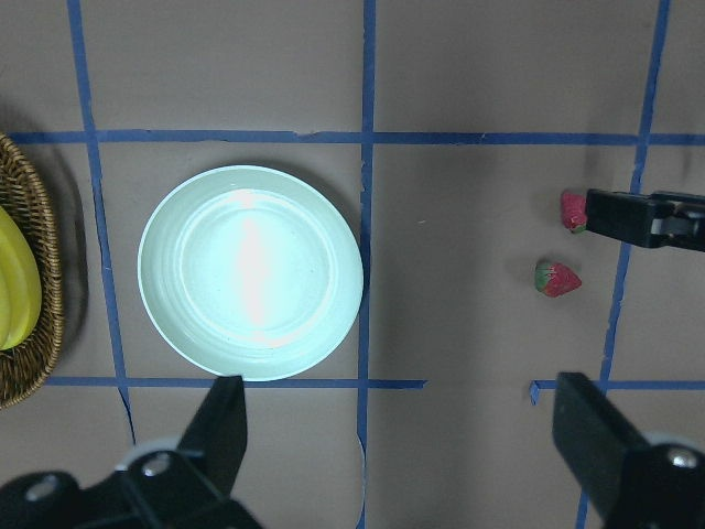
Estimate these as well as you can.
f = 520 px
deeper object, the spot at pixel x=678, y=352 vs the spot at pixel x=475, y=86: spot at pixel x=678, y=352
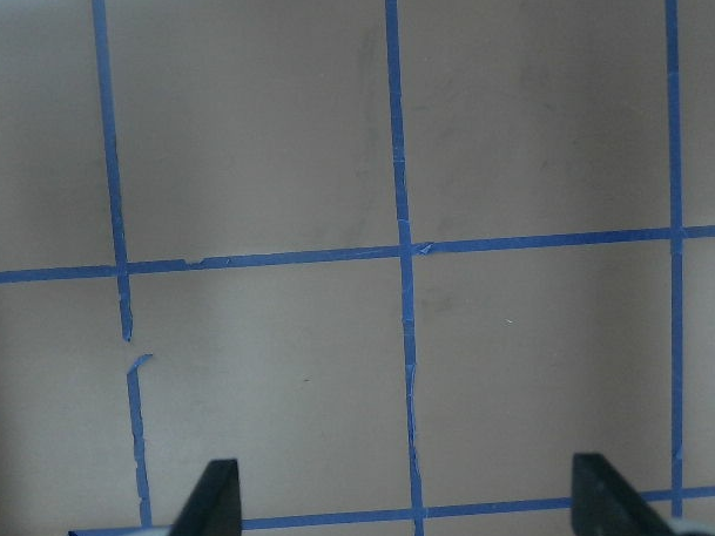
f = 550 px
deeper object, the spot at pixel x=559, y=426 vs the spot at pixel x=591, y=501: spot at pixel x=559, y=426
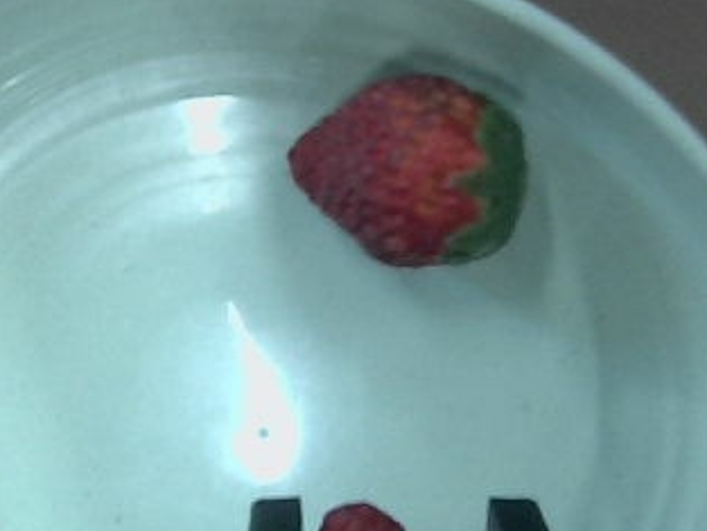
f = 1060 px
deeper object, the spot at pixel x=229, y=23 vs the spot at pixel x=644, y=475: spot at pixel x=644, y=475
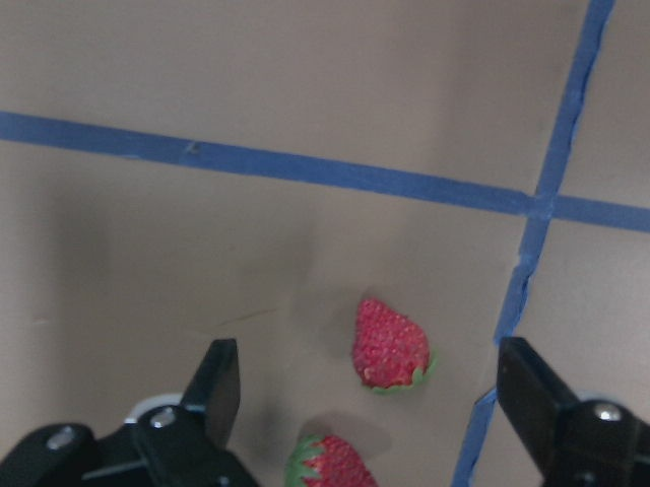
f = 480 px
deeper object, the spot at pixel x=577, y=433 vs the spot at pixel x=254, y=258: spot at pixel x=254, y=258
